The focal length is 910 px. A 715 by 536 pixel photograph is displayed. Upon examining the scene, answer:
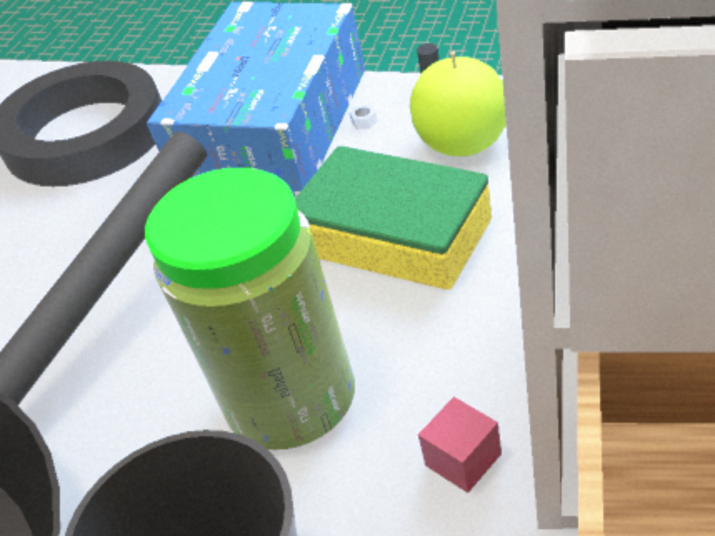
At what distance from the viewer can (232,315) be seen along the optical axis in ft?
1.237

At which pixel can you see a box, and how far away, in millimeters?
(267, 89), 580 millimeters

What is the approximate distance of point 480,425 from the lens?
407 mm

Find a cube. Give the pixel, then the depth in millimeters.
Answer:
(460, 443), 402 millimeters

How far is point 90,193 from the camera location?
2.055 ft

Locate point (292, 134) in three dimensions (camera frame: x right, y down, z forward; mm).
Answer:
(-38, -80, 557)

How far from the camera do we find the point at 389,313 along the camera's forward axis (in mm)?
502

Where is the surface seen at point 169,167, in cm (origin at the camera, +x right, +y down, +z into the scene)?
(-10.0, -5.4, 51.3)

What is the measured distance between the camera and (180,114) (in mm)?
576

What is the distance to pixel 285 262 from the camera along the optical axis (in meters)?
0.379

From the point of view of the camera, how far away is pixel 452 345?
1.567 feet

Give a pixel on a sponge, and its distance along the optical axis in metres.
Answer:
(395, 215), 0.506 metres

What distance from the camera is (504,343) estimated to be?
47.2 cm
